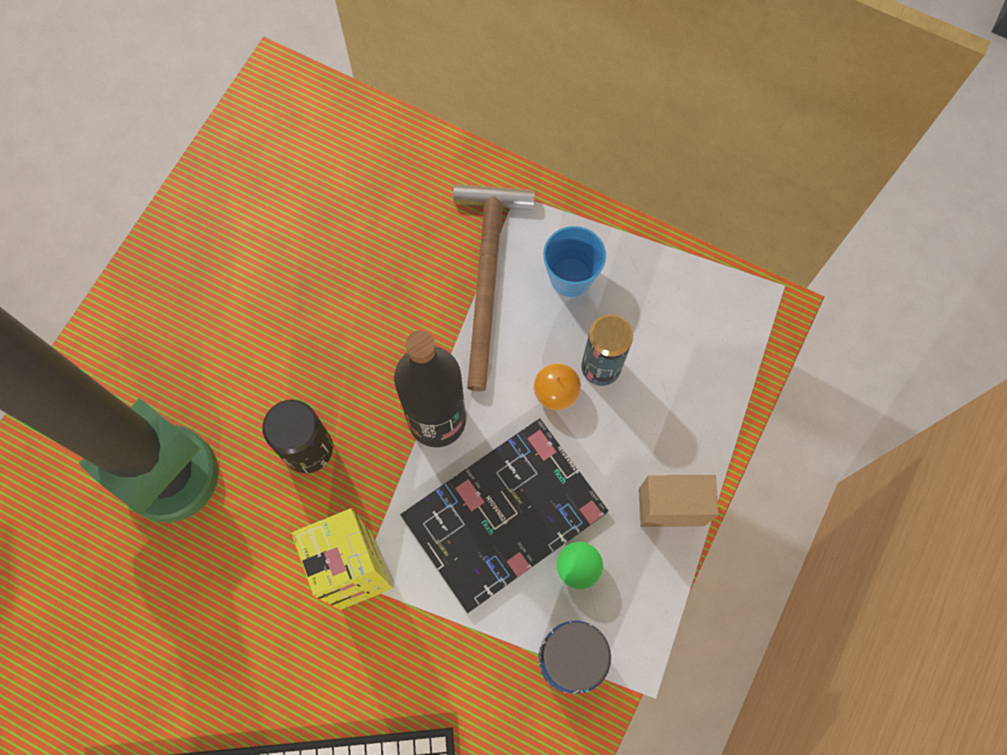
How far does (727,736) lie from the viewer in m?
1.917

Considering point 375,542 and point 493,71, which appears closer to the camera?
point 375,542

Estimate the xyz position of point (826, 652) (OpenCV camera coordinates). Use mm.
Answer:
(494, 421, 1574)

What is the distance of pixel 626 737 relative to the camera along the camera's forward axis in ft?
6.284

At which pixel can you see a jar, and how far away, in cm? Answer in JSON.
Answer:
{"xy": [574, 657], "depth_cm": 114.1}

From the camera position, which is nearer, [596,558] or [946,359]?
[596,558]

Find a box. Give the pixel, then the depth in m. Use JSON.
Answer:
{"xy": [678, 500], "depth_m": 1.216}

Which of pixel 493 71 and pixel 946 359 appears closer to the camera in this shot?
pixel 493 71

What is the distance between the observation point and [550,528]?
127.9 cm

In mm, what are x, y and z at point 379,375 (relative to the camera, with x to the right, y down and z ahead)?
(-163, -3, 1353)

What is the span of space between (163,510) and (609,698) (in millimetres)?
591

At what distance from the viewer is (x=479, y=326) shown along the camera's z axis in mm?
1345

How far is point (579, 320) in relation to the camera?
1.376 metres

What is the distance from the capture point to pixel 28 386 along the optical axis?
2.871 ft

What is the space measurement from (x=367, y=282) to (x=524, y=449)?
31.6cm

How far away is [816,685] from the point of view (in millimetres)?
1536

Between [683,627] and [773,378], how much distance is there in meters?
0.784

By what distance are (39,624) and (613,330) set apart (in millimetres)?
786

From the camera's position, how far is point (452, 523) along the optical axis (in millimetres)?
1280
